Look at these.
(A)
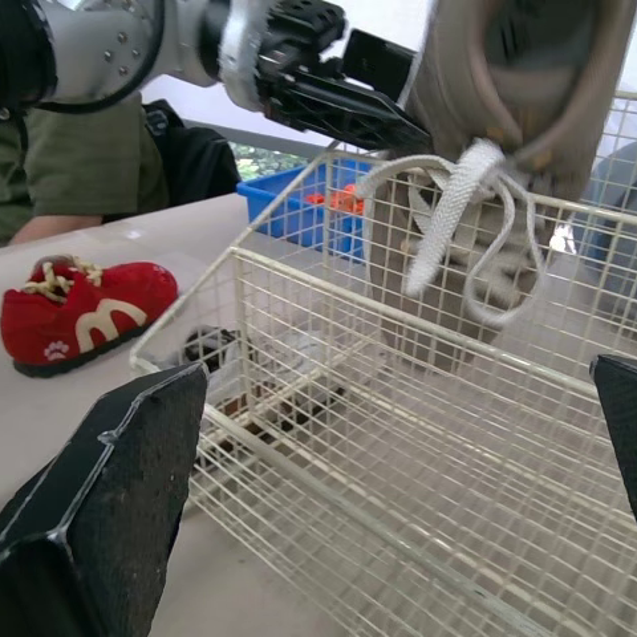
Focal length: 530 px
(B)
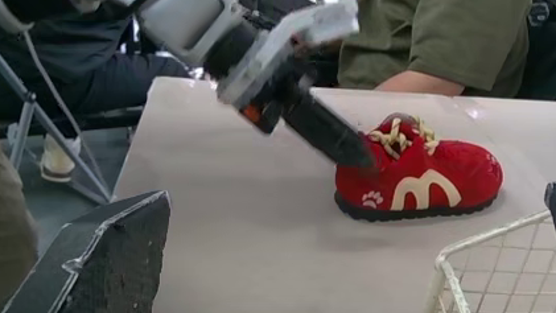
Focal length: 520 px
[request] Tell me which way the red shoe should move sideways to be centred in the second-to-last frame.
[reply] Right.
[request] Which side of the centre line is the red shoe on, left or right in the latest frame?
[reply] Right.
